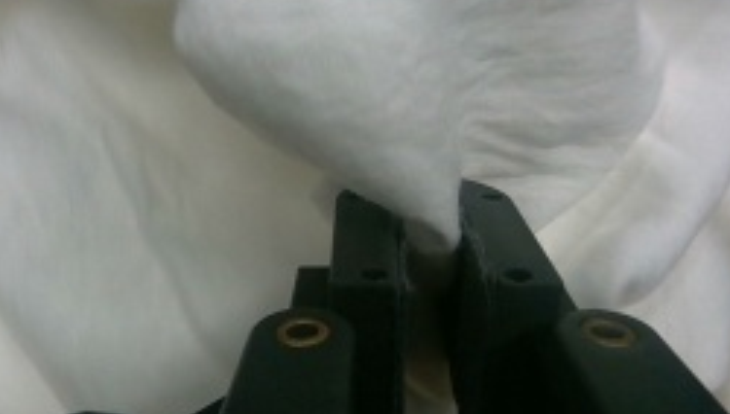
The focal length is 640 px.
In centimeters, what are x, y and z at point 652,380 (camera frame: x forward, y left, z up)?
(6.6, -3.0, -1.8)

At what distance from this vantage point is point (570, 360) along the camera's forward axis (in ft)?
0.229

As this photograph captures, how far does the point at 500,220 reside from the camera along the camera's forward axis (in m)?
0.097

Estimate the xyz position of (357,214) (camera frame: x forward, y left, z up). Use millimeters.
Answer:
(102, 1, -1)

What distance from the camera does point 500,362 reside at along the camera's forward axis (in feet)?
0.264

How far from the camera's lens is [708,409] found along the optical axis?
6.1cm

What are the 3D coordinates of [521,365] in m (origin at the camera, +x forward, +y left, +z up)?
(0.080, -0.020, -0.020)

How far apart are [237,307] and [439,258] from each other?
47 millimetres

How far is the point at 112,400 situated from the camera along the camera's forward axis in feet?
0.378

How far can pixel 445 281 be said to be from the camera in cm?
9.8

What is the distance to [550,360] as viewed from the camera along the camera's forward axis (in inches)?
2.95

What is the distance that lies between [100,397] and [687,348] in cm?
11.3

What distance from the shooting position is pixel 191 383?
0.117 m

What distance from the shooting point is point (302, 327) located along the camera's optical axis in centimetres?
7.6
